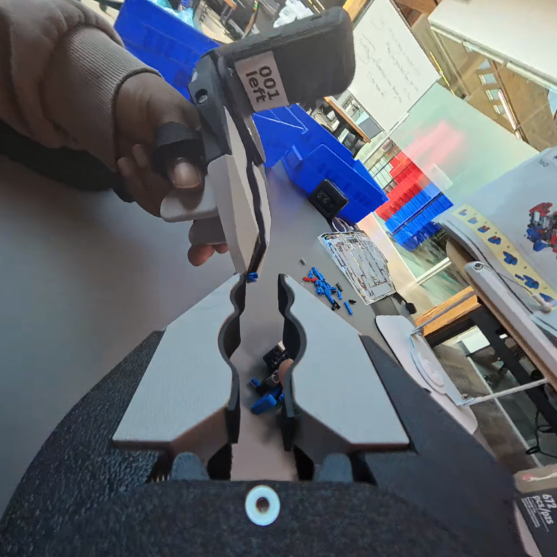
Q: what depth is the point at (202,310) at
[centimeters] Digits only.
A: 10.3
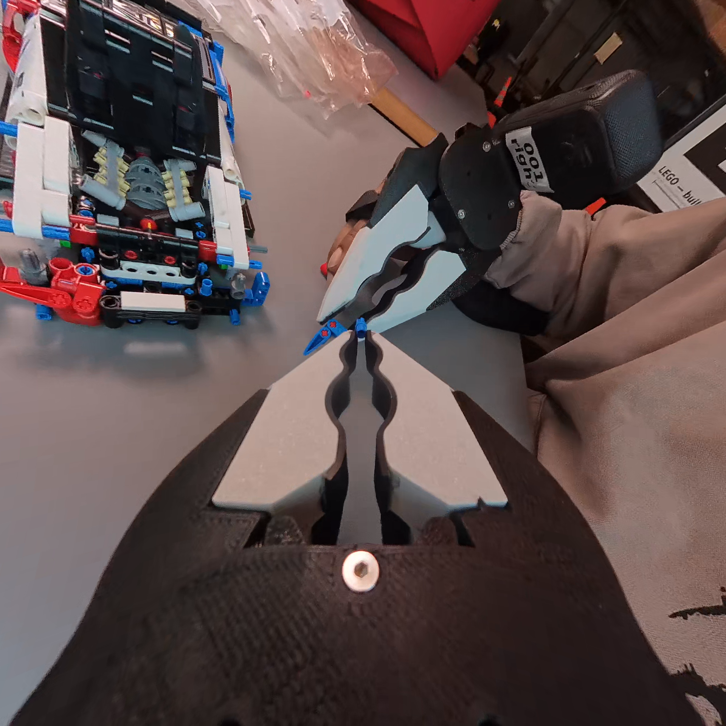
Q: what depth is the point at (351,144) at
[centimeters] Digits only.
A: 40.4
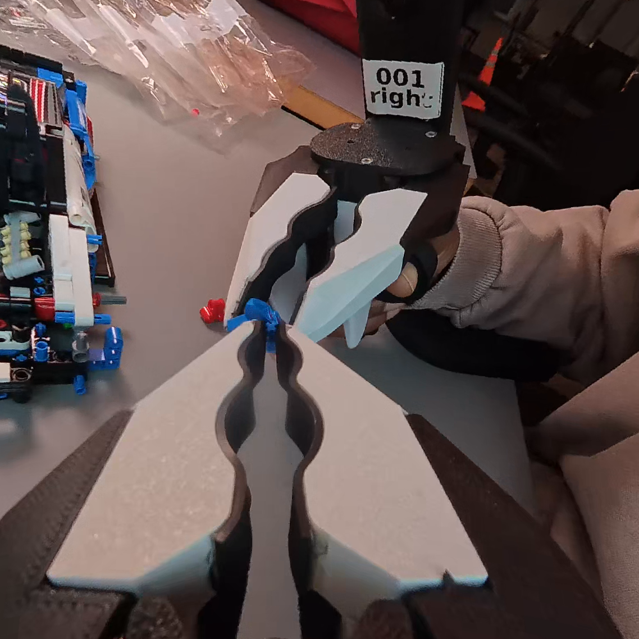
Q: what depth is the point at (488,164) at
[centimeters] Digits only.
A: 153.5
